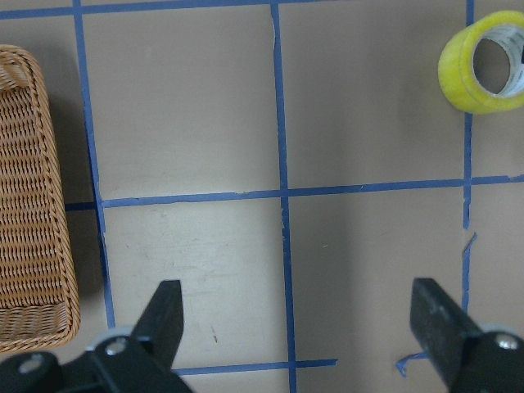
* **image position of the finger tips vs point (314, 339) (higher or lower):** Higher.
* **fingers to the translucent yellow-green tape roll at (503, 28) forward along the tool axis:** 33 cm.
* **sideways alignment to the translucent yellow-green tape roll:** Right: 25 cm.
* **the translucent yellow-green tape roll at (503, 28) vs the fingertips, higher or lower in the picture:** Higher.
